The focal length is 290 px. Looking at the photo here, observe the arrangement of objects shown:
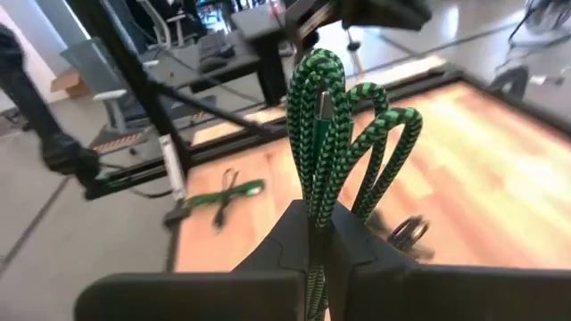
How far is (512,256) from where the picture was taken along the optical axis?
37.3cm

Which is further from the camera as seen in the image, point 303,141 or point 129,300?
point 303,141

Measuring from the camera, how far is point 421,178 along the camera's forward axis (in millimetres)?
515

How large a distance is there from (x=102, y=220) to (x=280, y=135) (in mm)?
1910

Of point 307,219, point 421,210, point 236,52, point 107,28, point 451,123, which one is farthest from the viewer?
point 236,52

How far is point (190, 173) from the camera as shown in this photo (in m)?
0.728

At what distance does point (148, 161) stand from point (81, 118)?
4147mm

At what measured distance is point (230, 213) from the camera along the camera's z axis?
1.891ft

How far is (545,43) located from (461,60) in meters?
0.642

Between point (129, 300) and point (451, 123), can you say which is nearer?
point (129, 300)

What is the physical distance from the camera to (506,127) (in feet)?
1.832

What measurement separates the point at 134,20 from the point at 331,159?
215.15 inches

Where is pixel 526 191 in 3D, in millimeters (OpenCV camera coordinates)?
(375, 45, 441)

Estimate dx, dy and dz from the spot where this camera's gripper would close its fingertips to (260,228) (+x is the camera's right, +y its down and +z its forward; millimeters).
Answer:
(-53, 102, 415)

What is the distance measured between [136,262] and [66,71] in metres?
4.574

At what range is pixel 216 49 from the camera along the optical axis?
1.268m

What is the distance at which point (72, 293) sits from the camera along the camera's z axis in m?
1.590

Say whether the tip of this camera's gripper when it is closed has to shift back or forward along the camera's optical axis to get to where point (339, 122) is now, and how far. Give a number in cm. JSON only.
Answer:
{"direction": "back", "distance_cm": 2.9}

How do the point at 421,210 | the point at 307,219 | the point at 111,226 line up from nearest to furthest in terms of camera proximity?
the point at 307,219
the point at 421,210
the point at 111,226

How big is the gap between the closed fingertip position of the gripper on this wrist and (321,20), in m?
0.240

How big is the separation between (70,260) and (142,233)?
0.485m

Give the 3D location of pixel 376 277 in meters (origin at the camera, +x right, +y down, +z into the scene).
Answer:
(0.018, 0.022, 0.055)

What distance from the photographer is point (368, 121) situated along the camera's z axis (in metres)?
0.689

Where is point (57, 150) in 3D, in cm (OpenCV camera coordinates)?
(-51.8, -2.8, 65.6)

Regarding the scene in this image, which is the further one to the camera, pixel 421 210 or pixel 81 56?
pixel 81 56

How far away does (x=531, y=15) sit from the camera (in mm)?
2427

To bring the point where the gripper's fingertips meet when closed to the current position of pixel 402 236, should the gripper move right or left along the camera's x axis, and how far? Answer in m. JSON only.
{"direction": "right", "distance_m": 0.152}
